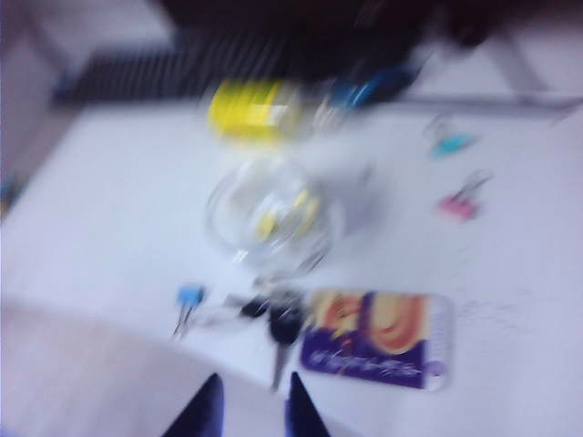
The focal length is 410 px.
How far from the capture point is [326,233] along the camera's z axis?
392 mm

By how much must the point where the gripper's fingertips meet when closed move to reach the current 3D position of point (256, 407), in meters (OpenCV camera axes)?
(-0.029, 0.142, 0.295)

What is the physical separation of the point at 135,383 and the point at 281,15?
41.6 cm

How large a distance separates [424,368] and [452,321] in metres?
0.041

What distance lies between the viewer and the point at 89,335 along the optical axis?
1.448 ft

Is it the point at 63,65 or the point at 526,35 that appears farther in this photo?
the point at 63,65

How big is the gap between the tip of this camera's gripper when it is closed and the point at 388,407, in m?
0.235

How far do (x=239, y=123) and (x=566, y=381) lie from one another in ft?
1.235

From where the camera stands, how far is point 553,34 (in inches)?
16.87

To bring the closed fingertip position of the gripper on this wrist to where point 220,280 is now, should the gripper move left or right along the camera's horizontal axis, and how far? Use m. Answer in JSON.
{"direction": "left", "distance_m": 0.066}

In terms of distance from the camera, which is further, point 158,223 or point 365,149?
point 158,223

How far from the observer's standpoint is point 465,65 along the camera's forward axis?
0.449 m

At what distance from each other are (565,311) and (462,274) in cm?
7.1

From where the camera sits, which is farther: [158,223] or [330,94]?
[158,223]

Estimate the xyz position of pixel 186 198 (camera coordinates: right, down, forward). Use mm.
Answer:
(-132, -23, 496)

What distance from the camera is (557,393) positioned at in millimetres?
266

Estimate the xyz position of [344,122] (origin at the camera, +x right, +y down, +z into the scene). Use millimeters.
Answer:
(54, -107, 467)

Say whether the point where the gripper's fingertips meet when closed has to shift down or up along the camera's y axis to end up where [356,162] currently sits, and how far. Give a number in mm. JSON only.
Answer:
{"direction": "up", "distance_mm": 94}

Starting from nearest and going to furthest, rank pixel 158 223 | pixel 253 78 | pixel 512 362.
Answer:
pixel 512 362 < pixel 158 223 < pixel 253 78

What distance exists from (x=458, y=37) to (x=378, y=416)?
404 mm

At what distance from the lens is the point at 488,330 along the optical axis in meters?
0.300

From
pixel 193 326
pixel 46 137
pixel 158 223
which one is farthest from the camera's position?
pixel 46 137

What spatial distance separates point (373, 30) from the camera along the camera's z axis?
0.478 m

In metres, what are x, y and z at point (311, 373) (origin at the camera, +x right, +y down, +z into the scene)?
(0.011, 0.123, 0.325)

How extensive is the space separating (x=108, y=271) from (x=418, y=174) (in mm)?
354

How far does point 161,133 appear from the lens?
1.937ft

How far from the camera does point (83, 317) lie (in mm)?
454
